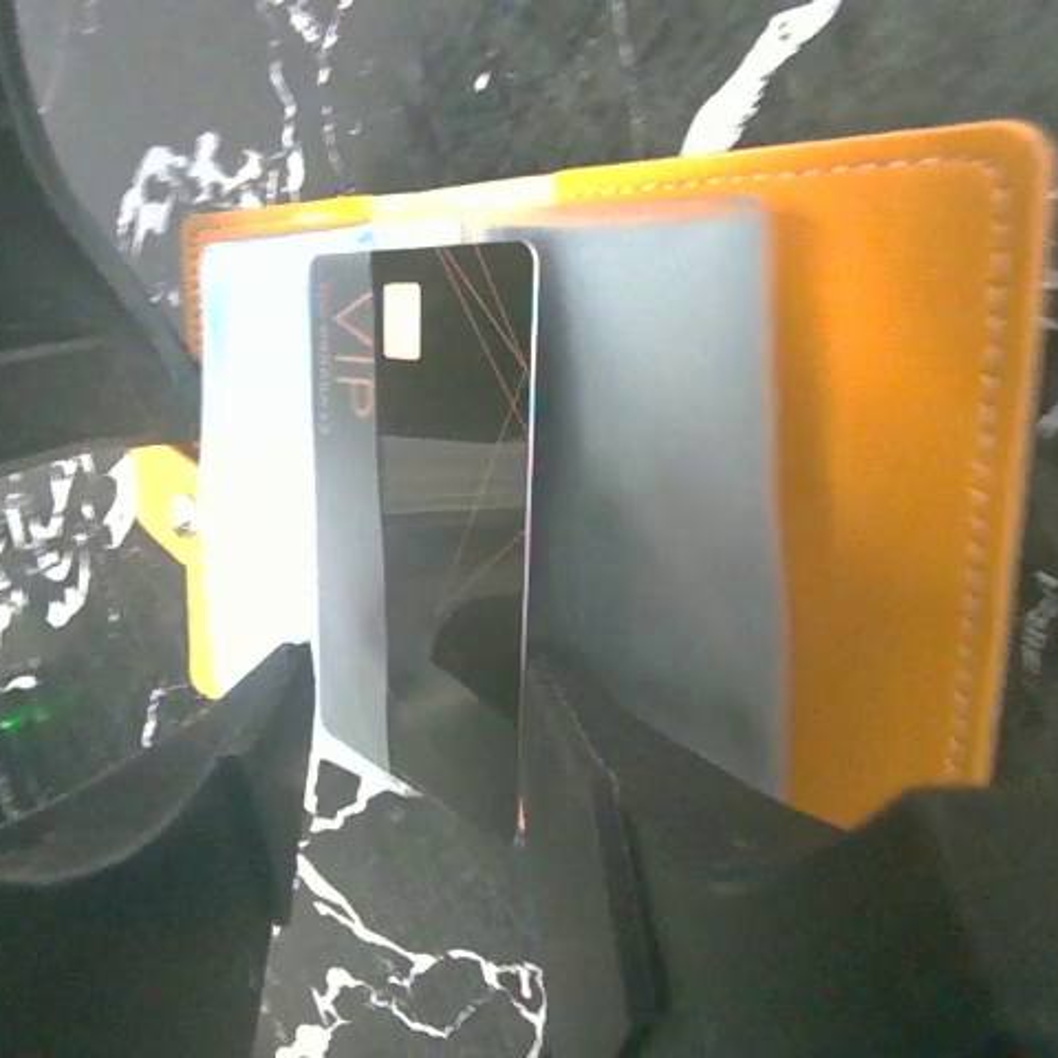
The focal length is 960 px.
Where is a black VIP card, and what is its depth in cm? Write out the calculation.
Pixel: (422, 314)
Endpoints: (424, 250), (424, 787)
Size in the image = 787 - 250 = 537 px
Real size ≈ 8.5 cm
Depth = focal length * real size / size in the image = 960 * 8.5 / 537 = 15.2 cm
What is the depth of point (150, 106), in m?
0.20
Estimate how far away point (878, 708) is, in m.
0.11
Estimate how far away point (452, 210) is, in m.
0.14
